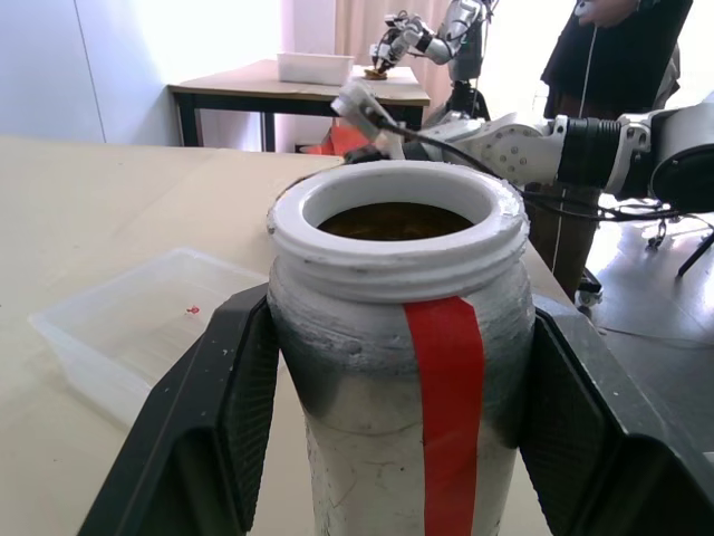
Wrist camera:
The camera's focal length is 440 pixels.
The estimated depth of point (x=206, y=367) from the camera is seven centimetres.
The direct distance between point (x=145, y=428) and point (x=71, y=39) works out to one hundred five centimetres.
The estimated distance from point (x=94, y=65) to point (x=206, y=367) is one hundred seven centimetres.
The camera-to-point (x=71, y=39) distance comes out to eighty-four centimetres.
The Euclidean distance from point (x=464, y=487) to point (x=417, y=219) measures five centimetres.
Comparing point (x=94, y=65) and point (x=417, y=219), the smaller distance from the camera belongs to point (x=417, y=219).
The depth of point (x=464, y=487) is eight centimetres.
